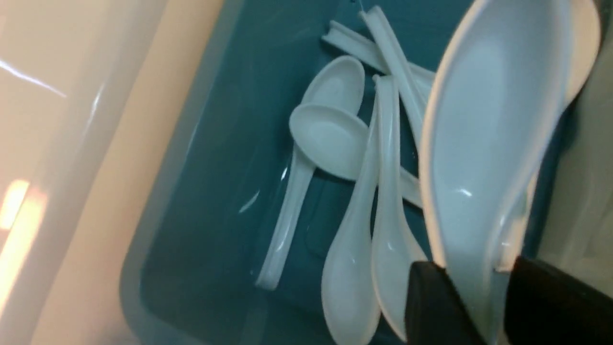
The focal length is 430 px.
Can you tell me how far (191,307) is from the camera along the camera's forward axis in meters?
0.23

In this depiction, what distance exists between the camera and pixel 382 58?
27.3 centimetres

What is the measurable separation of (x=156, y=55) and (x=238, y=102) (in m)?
0.08

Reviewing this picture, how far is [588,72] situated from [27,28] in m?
0.39

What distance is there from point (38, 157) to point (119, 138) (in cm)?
7.1

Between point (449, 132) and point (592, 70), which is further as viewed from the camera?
point (592, 70)

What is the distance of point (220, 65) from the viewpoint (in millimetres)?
234

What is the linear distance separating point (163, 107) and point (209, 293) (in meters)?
0.12

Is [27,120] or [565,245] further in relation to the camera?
[27,120]

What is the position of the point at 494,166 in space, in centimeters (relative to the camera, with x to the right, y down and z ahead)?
(6.0, -0.5, 14.7)

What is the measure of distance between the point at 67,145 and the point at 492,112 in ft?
0.91

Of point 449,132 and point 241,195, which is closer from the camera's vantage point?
point 449,132

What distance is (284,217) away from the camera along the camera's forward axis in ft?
0.95

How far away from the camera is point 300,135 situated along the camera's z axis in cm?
27.4

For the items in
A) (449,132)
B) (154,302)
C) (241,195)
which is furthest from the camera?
(241,195)

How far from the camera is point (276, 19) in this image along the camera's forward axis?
0.26m

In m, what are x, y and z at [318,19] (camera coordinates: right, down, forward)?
(0.002, -0.110, 0.296)

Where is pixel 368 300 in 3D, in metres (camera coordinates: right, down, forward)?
(0.031, 0.071, 0.259)

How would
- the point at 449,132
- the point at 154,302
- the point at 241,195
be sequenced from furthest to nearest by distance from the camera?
1. the point at 241,195
2. the point at 154,302
3. the point at 449,132

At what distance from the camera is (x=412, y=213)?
0.893 ft

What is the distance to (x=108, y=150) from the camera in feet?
0.94

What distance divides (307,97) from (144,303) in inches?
5.88

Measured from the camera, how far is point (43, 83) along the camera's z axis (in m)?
0.32
